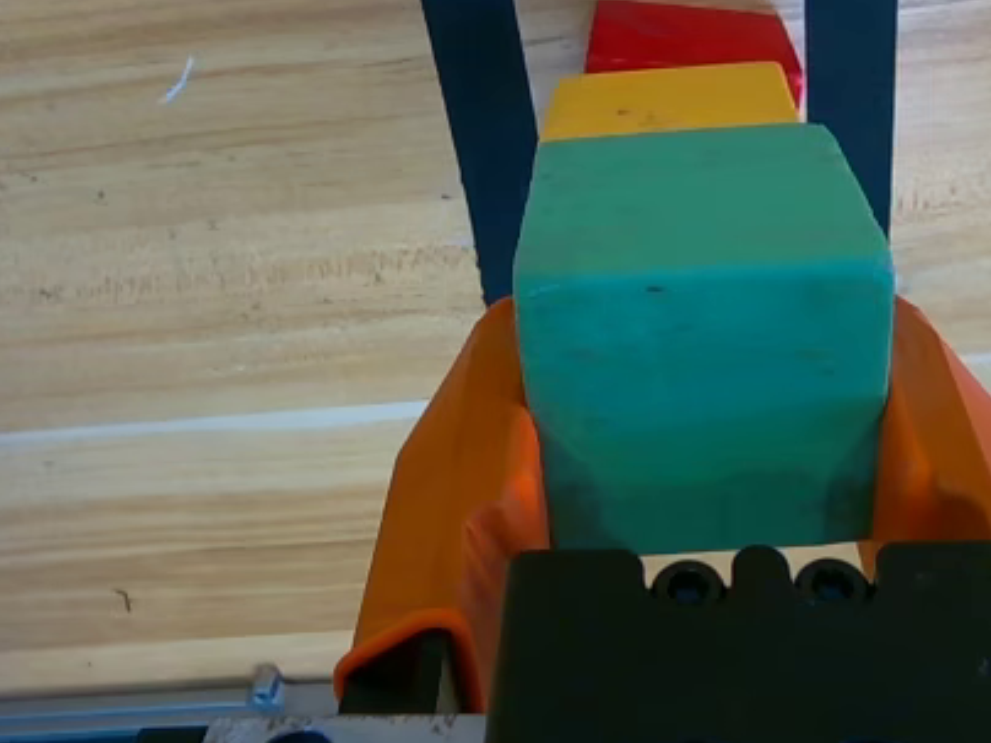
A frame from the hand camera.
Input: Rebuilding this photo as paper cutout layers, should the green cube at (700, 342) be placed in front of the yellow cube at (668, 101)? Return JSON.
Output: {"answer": "yes"}
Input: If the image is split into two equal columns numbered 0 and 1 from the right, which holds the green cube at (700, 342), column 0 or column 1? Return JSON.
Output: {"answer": "column 0"}
